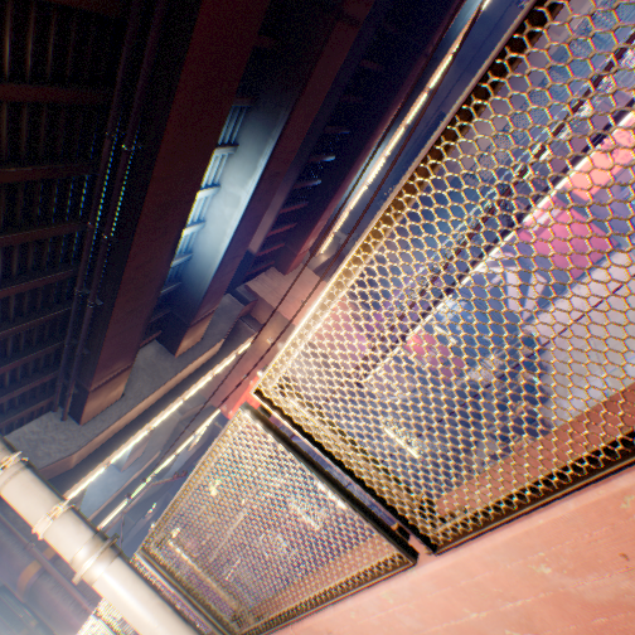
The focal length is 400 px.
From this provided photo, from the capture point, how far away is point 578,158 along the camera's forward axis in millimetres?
8777

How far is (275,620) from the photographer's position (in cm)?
307

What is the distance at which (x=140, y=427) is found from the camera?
747 inches

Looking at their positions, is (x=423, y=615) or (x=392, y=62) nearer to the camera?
(x=423, y=615)

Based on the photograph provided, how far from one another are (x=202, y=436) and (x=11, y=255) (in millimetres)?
52022

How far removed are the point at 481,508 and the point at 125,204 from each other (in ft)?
34.9

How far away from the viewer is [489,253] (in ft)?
33.8

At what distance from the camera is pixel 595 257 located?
21174mm

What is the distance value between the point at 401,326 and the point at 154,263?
19.2m

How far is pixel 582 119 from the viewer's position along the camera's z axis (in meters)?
1.05

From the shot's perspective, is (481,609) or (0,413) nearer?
(481,609)

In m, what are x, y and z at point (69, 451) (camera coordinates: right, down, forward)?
(-9.54, 5.11, 15.60)

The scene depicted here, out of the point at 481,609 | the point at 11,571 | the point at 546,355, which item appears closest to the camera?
the point at 481,609

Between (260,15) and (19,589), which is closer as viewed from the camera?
(260,15)

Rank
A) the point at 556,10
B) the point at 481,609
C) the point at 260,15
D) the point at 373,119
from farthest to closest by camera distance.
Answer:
the point at 373,119 > the point at 260,15 > the point at 481,609 > the point at 556,10

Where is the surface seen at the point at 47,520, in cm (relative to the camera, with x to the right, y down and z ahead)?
(-158, 118, 238)

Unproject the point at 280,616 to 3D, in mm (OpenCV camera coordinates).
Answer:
(-274, 2171, 3042)

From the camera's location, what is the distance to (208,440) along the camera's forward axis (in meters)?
59.4

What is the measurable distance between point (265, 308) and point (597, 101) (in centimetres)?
2028

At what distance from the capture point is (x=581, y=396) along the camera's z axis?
14.9m

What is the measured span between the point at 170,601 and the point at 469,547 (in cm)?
176

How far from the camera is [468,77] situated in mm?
37040

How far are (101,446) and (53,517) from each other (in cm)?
1768
